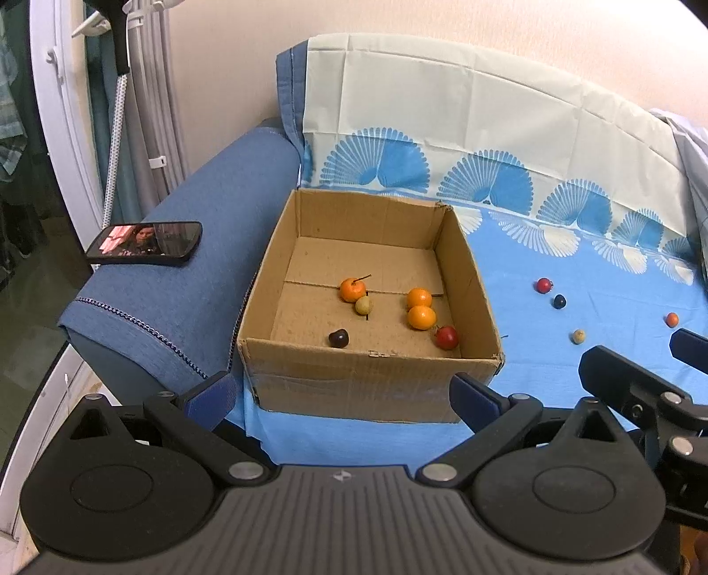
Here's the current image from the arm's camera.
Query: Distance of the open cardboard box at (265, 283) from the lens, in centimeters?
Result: 41.5 centimeters.
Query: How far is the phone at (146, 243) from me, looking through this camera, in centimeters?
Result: 35.7 centimeters.
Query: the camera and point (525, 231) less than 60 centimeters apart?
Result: No.
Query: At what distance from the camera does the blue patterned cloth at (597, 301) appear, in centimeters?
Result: 57.7 centimeters.
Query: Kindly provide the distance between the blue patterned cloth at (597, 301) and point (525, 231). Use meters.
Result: 0.264 meters.
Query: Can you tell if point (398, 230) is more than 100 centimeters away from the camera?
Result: No.
